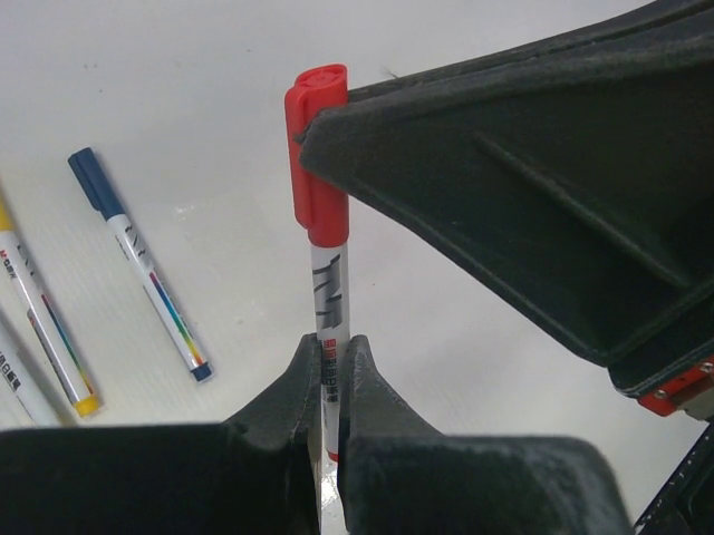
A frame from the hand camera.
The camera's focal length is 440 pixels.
1. Need the farther of the red cap @ (328, 216) and the blue pen @ (134, 261) from the camera. Answer in a sentence.
The blue pen is more distant.
2. Okay, the red pen @ (330, 292) versus point (536, 37): which one's closer to the camera? Answer in a sentence.
The red pen @ (330, 292) is nearer the lens.
3. What's the camera's distance to point (104, 508)? Tell me briefly.
Around 3.1cm.
4. So how far is the red pen @ (330, 292) from point (88, 35)? Tell me briefly.
approx 24.5cm
5. Could you check if point (206, 52) is closer to the camera than 20cm? (Y/N)
N
6. What's the distance from my viewpoint to point (301, 83)? Answer in a sentence.
I'd estimate 9.4cm.
7. Estimate the true distance between the red cap @ (328, 216) and the blue pen @ (134, 261). Tell me briefly.
16.9cm
